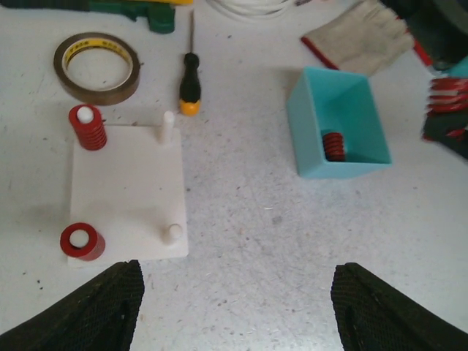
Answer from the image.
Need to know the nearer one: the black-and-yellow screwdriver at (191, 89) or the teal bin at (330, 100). The black-and-yellow screwdriver is in front.
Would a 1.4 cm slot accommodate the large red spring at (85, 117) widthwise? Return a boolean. false
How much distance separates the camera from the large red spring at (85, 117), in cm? I'd estimate 27 cm.
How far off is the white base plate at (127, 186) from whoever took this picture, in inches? Somewhere near 13 in.
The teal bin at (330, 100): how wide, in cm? I'd estimate 12 cm.
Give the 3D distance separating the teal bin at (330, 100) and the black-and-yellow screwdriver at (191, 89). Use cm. Roughly 23 cm.
